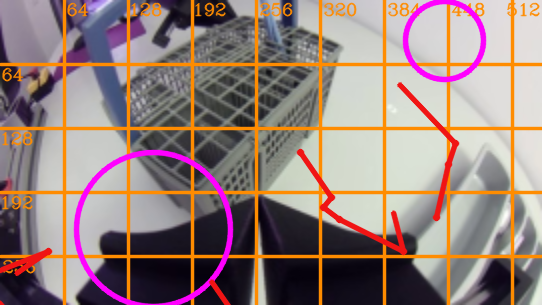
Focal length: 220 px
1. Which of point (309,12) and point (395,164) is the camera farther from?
point (309,12)
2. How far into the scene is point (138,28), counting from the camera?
53.4cm
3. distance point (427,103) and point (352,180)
26.6cm
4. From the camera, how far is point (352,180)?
26.1cm
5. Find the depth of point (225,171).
13.8cm
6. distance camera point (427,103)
35.8cm
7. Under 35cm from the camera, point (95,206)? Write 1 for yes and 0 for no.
1
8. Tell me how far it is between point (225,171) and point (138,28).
68.4cm
